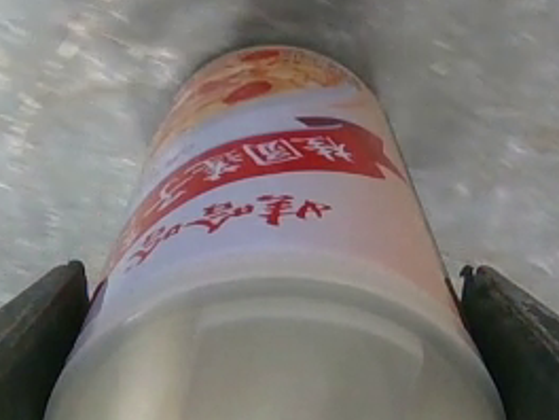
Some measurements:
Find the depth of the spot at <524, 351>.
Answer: Somewhere near 11.0 centimeters.
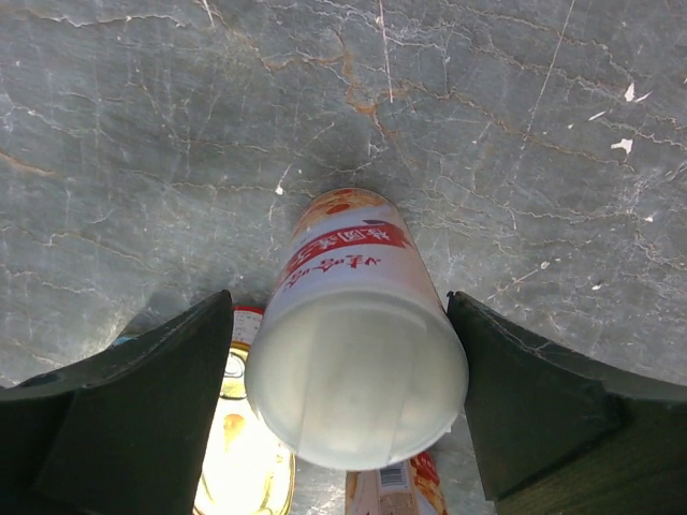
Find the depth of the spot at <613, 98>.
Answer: Somewhere near 20.4 centimeters.
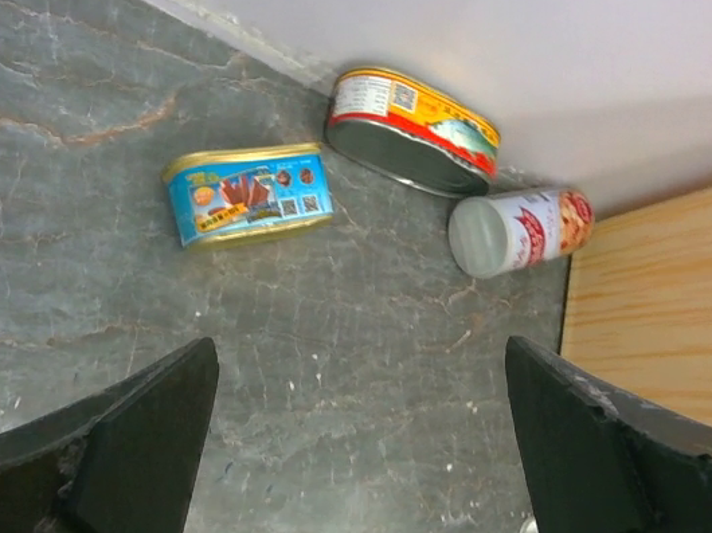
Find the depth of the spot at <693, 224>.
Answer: Somewhere near 42.8 centimeters.
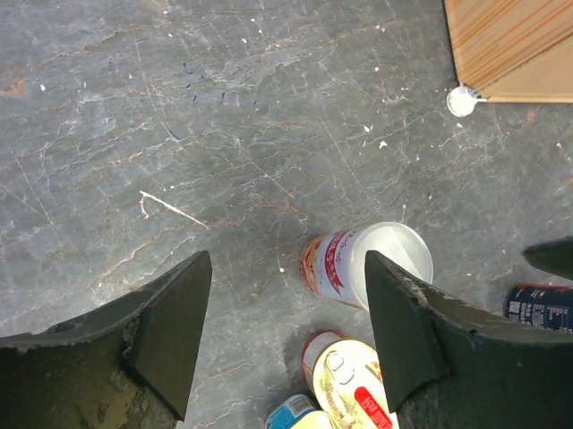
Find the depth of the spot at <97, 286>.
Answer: Somewhere near 29.5 centimeters.
